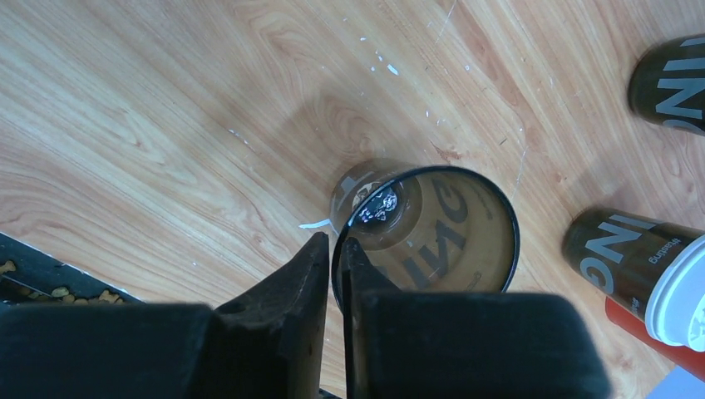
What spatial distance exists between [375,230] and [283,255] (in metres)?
0.06

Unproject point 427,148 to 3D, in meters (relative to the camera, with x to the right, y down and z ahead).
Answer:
(0.055, -0.034, 0.248)

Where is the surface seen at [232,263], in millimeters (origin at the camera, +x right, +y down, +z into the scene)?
(-75, 42, 231)

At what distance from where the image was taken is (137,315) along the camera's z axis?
0.03m

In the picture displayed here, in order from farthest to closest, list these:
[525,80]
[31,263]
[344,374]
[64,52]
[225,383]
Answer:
1. [344,374]
2. [525,80]
3. [31,263]
4. [64,52]
5. [225,383]

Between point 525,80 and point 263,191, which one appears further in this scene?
point 525,80

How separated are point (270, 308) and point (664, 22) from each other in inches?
14.53

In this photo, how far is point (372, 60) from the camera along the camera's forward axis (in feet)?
0.71

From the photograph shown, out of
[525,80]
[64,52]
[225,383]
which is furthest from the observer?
[525,80]

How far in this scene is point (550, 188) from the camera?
0.30 meters

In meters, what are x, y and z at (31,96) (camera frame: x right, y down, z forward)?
(-0.152, -0.048, 0.170)

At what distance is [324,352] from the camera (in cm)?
27.9

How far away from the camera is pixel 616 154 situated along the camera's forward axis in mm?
309

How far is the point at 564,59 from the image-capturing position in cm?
25.9

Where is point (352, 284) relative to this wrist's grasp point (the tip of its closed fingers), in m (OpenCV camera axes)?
(0.007, 0.004, -0.059)

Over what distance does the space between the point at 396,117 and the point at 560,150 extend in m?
0.15

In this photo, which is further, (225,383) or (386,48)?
(386,48)

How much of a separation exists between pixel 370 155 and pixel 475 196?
0.08 meters

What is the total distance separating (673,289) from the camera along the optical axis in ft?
0.76

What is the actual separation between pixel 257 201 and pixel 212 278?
0.193 feet

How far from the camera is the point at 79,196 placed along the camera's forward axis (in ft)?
0.62

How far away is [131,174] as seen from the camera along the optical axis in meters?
0.19

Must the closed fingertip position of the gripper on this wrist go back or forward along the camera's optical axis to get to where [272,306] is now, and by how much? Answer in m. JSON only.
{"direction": "back", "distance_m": 0.074}

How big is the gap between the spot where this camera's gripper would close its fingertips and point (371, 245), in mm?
75

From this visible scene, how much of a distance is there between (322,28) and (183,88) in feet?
0.27

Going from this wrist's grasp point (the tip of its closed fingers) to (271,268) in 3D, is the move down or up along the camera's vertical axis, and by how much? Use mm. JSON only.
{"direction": "down", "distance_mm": 30}

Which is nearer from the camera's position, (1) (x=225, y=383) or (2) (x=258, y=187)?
(1) (x=225, y=383)
